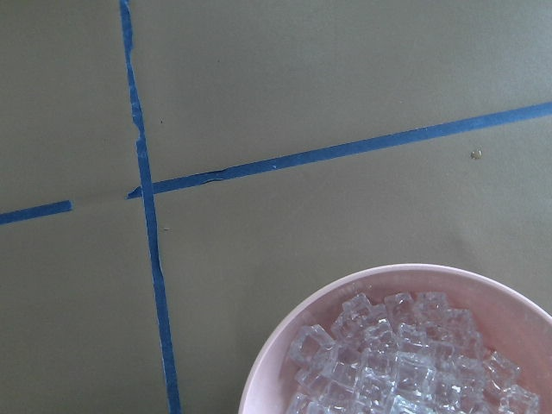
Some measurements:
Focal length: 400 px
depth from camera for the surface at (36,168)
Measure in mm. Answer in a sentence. The camera sees the surface at (36,168) at a depth of 369 millimeters.
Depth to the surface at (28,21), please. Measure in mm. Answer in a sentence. The z-distance from the camera to the surface at (28,21) is 387 millimeters.
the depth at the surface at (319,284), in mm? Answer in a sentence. Measured from the camera, the surface at (319,284) is 326 millimeters away.
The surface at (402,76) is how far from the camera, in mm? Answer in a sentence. Relative to the camera, the surface at (402,76) sits at a depth of 336 millimeters.
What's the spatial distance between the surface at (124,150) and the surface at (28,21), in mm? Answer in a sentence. The distance of the surface at (124,150) from the surface at (28,21) is about 169 millimeters.
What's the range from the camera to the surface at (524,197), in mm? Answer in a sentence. The surface at (524,197) lies at roughly 314 millimeters from the camera.
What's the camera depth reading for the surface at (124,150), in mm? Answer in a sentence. The depth at the surface at (124,150) is 360 millimeters.
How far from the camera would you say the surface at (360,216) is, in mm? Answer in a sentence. From where the picture was taken, the surface at (360,216) is about 328 millimeters away.
